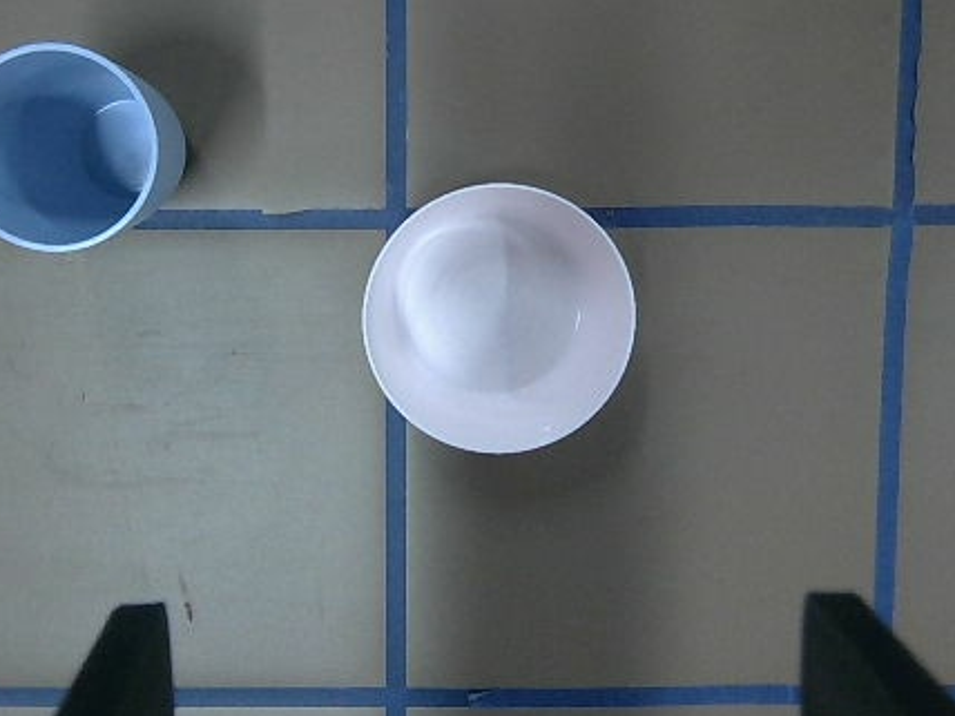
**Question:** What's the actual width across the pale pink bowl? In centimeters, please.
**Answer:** 12.0 cm

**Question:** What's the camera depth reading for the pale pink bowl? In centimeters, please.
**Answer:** 49.1 cm

